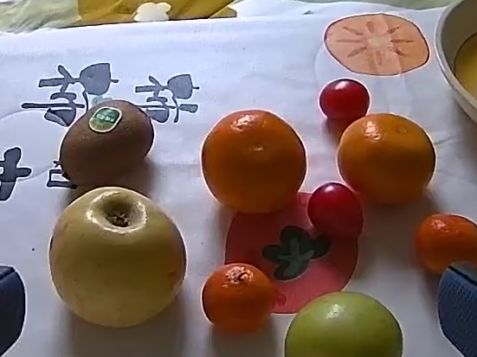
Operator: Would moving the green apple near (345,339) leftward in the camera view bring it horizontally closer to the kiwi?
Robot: yes
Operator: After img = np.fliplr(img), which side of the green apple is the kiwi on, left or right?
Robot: right
